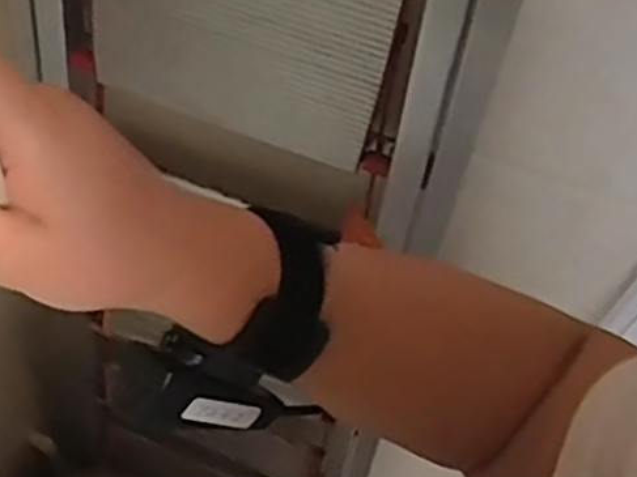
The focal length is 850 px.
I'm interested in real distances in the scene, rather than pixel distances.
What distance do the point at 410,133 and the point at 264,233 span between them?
306 mm

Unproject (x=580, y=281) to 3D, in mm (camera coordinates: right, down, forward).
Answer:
(215, 36, 742)

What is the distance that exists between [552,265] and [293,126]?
25.3 centimetres

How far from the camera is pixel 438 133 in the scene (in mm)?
609

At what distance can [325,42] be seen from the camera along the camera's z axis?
0.577 m

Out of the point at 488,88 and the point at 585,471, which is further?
the point at 488,88

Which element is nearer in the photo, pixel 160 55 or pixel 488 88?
pixel 488 88

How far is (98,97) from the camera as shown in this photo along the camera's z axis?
0.709m

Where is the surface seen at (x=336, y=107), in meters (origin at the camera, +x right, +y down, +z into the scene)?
(0.012, -0.095, 0.619)

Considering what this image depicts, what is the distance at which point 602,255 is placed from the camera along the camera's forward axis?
721 mm

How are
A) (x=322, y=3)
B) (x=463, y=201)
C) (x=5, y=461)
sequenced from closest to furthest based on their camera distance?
1. (x=322, y=3)
2. (x=463, y=201)
3. (x=5, y=461)

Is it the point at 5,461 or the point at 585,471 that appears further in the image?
the point at 5,461

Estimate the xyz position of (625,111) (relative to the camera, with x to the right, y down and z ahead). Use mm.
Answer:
(212, -89, 626)

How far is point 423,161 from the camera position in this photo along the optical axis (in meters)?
0.632

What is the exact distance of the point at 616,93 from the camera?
0.613 meters

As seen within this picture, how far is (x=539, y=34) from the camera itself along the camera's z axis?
57.8cm

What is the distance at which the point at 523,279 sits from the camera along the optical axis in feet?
2.431

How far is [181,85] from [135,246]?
37.4 centimetres

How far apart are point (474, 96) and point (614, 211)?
184mm

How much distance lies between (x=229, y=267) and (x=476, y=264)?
0.446 metres

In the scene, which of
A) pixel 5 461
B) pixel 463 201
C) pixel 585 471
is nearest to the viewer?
pixel 585 471

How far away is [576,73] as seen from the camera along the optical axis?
599 mm

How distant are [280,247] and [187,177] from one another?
46.6 centimetres
